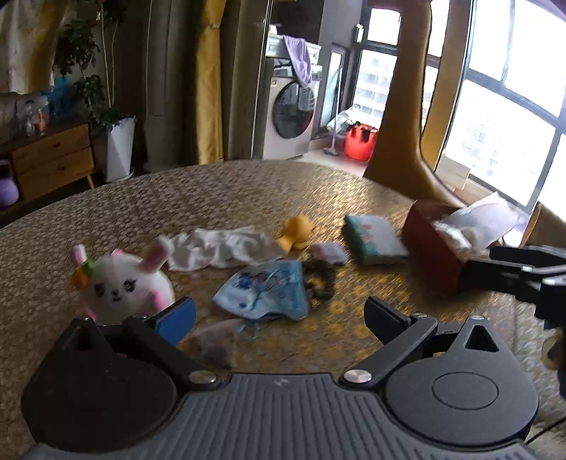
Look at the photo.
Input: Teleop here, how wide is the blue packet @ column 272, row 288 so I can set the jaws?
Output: about 10.9 cm
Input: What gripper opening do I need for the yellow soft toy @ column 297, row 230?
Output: about 4.3 cm
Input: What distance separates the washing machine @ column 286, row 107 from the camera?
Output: about 180.7 cm
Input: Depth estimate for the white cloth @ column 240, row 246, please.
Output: about 38.7 cm
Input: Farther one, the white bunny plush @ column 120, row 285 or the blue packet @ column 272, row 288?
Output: the blue packet
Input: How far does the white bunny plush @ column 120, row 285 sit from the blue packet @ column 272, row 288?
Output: about 18.5 cm
